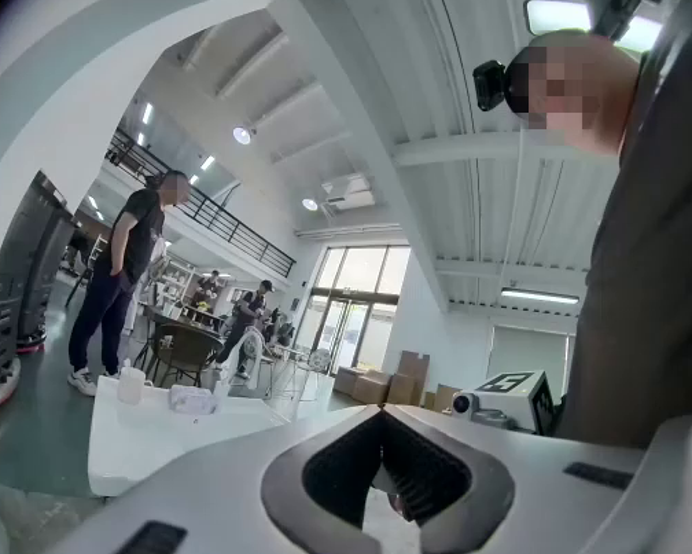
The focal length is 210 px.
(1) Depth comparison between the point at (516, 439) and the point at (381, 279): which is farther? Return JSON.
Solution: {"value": "point at (381, 279)"}
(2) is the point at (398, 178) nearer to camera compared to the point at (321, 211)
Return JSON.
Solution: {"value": true}
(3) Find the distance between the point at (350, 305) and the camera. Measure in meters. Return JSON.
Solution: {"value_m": 6.12}
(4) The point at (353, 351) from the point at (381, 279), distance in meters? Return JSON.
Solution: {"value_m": 2.17}
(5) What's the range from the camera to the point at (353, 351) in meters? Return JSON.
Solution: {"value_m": 5.39}
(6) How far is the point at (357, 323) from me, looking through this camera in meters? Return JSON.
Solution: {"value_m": 5.73}
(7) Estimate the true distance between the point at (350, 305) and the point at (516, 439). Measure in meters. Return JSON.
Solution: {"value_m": 6.13}
